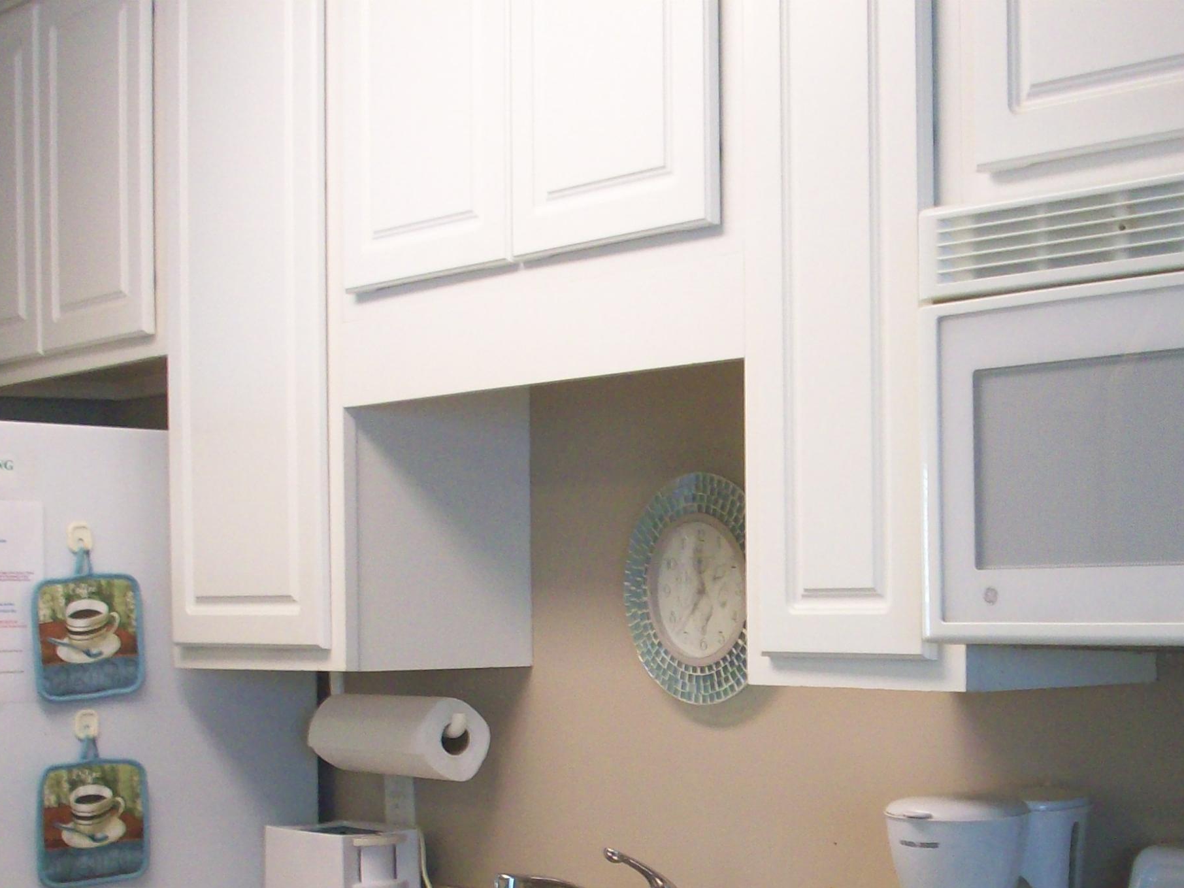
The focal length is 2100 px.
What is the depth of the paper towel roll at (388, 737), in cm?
300.2
